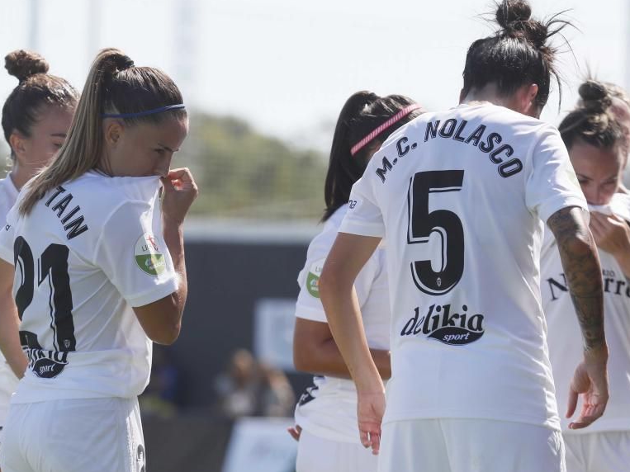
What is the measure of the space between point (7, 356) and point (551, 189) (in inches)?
87.3

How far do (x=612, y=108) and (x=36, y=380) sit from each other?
333cm

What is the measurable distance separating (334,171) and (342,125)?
0.55 ft

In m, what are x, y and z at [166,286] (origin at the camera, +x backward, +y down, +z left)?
(-6.32, 0.14, 0.42)

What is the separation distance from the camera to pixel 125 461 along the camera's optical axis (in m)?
6.28

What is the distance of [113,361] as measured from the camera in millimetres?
6339

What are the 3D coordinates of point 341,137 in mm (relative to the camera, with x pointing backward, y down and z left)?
(-7949, -353, -94)

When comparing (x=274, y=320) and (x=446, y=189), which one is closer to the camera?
(x=446, y=189)

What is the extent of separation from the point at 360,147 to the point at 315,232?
2433 centimetres

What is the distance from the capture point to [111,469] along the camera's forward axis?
6206 mm

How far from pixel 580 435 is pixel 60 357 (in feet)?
8.73

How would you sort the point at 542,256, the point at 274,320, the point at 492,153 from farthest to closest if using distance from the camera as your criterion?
the point at 274,320 → the point at 542,256 → the point at 492,153

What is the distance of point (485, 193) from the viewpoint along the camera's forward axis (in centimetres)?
609

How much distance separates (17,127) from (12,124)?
34 millimetres

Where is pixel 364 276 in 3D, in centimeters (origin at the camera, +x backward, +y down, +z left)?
(-753, 14, -17)

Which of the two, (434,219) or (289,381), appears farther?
(289,381)

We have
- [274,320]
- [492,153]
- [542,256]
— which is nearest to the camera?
[492,153]

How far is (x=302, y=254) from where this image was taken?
31376 mm

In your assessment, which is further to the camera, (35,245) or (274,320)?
(274,320)

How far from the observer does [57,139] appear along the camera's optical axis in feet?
26.9

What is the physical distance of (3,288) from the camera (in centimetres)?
715

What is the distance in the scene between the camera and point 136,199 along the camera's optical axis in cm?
633

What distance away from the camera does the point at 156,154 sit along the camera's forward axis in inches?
259
